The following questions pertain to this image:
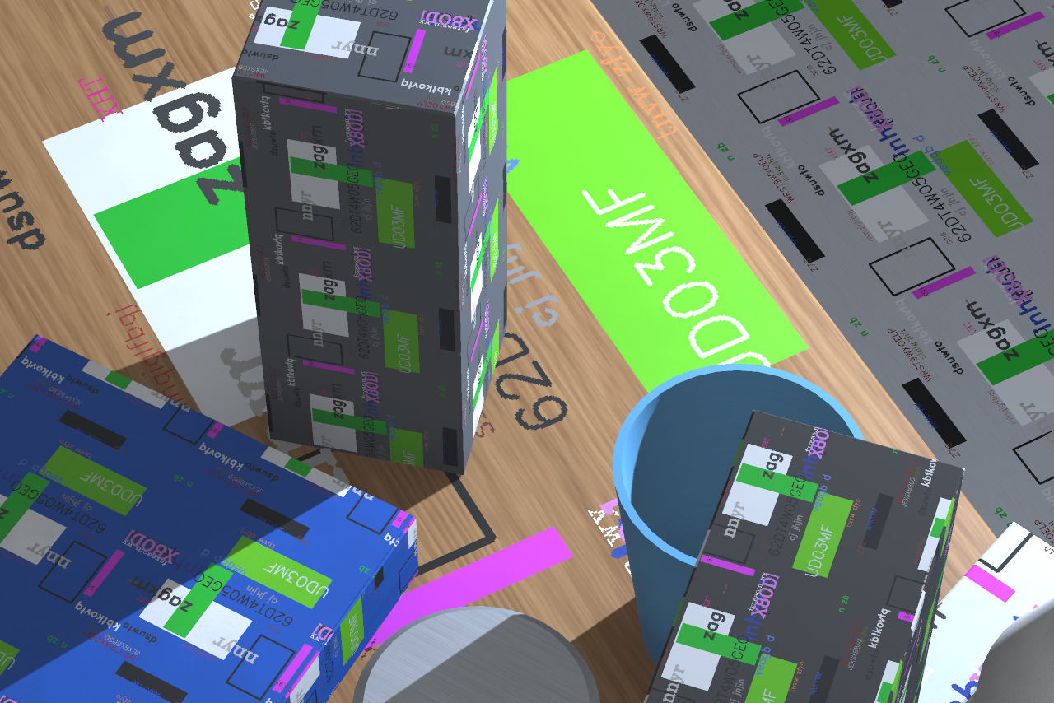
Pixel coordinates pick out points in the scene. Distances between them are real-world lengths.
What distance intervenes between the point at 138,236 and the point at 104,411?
4.58 inches

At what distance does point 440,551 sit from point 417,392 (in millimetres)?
61

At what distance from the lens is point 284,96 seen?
1.009 metres

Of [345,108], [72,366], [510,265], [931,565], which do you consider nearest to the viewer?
[931,565]

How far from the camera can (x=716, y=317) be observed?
1.204 m

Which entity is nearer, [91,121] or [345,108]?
[345,108]

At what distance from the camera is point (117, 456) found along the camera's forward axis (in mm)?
1120

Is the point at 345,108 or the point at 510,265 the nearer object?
the point at 345,108

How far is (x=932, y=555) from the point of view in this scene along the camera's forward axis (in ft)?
2.889

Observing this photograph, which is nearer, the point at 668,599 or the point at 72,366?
the point at 668,599

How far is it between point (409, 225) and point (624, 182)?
0.701 ft

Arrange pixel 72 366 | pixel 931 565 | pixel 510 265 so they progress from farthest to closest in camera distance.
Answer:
pixel 510 265
pixel 72 366
pixel 931 565

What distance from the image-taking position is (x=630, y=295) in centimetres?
121.0

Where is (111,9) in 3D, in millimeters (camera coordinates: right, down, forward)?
(-173, -142, 1301)

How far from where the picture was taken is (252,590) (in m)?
1.086

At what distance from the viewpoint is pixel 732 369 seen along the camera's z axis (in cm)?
106.4

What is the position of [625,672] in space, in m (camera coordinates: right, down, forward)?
(0.035, 0.114, 1.107)

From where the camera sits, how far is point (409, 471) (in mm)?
1160

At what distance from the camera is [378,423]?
114.4cm

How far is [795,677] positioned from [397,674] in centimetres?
24.2

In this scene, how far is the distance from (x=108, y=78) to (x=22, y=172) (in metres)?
0.059

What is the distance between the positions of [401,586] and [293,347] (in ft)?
0.309

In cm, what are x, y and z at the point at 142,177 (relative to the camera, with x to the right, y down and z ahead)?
(-15.4, -6.9, 124.5)
